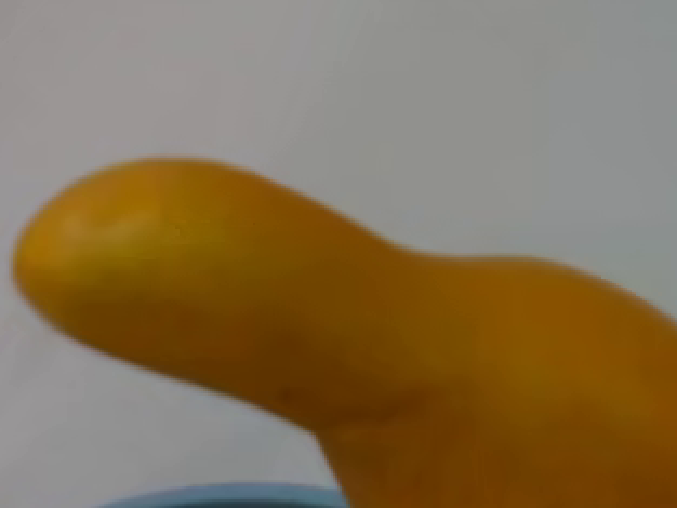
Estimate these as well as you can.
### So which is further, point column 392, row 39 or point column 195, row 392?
The farther one is point column 392, row 39.

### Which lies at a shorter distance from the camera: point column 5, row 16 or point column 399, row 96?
It looks like point column 399, row 96 is nearer.

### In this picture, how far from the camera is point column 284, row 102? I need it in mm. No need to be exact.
About 401 mm from the camera.

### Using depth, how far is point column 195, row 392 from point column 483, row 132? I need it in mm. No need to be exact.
Somewhere around 107 mm.

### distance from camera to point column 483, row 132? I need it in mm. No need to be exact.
It's 361 mm away.

